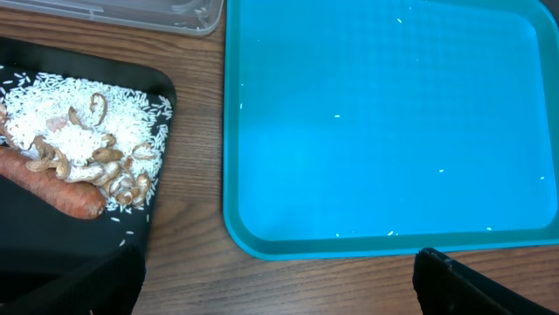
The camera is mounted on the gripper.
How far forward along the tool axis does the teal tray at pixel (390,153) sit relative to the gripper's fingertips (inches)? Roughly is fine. Roughly 8 in ahead of the tips.
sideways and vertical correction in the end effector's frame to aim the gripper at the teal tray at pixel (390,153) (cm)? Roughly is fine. You'd move 12 cm to the right and 6 cm down.
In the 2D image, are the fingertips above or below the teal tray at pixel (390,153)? The fingertips appear below the teal tray at pixel (390,153) in the 2D image.
